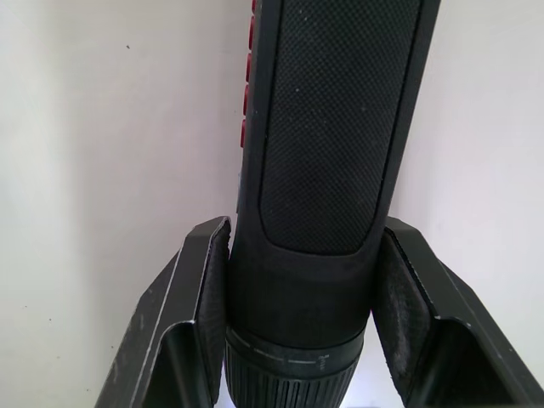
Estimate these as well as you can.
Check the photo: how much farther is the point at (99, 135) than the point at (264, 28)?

I'd say 4.3 cm.

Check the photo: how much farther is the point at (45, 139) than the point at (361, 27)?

I'd say 5.0 cm.

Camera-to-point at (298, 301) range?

It's 7.4 cm away.

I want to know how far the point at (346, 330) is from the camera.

Roughly 7.9 cm.

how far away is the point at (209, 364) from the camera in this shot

It's 6.6 cm away.

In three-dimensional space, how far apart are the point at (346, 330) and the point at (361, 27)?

roughly 6.6 cm

